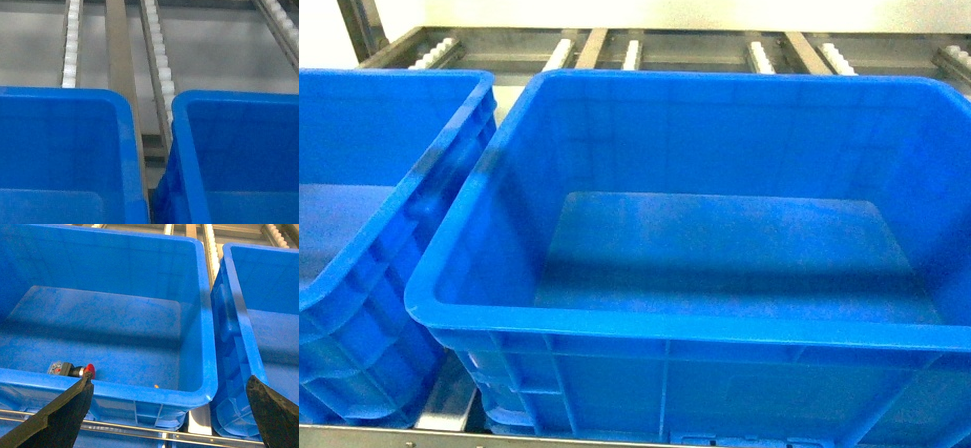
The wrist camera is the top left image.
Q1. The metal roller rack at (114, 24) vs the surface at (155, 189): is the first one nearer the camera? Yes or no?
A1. No

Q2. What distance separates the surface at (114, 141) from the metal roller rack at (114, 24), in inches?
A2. 17.2 inches

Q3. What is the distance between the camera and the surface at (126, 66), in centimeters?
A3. 57.6 centimeters

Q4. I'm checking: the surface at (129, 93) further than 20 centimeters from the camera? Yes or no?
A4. Yes

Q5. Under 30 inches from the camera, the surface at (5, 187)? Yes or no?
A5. Yes

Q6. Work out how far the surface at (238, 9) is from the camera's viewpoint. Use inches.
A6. 37.5 inches

